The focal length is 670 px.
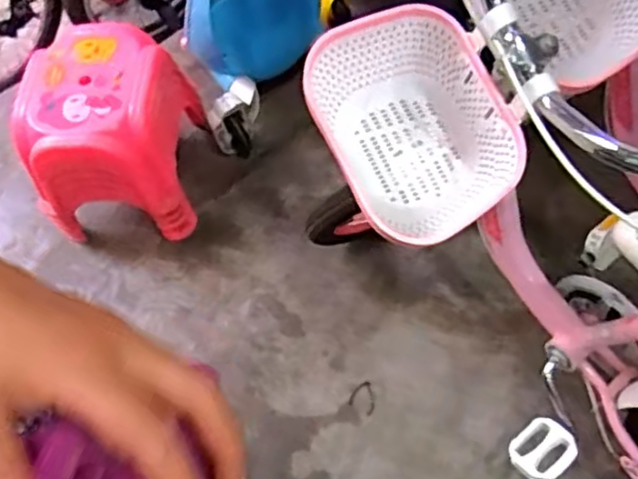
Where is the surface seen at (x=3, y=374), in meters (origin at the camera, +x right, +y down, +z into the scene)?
(-0.134, 0.057, 0.297)

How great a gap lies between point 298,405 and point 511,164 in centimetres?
55.7

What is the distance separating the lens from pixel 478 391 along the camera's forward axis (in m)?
1.038

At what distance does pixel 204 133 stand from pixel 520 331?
0.693 meters

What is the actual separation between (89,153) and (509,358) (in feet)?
2.368

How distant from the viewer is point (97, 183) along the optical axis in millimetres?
1081

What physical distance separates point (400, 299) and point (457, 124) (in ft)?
1.330

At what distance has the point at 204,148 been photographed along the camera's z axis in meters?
1.319

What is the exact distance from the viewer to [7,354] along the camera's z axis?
0.298 meters

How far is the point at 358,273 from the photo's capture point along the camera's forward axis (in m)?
1.152

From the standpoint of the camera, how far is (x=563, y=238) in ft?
3.635

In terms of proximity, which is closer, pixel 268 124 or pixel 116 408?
pixel 116 408

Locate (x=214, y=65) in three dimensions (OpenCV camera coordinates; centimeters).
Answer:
(-19.0, -31.6, 122.5)

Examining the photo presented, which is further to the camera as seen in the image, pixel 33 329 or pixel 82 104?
pixel 82 104

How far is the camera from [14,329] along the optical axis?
0.985 ft

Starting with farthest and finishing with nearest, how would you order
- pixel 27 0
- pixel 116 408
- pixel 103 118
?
pixel 27 0 > pixel 103 118 > pixel 116 408

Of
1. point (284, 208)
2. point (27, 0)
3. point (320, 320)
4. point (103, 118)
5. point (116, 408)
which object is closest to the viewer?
point (116, 408)

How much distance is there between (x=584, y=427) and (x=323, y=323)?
43.7cm

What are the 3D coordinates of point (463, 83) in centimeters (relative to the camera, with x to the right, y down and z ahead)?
(15.8, -17.0, 72.0)

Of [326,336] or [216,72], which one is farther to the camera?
[216,72]

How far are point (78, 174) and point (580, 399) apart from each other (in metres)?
0.859

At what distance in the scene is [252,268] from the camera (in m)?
1.191

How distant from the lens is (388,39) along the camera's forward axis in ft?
2.371
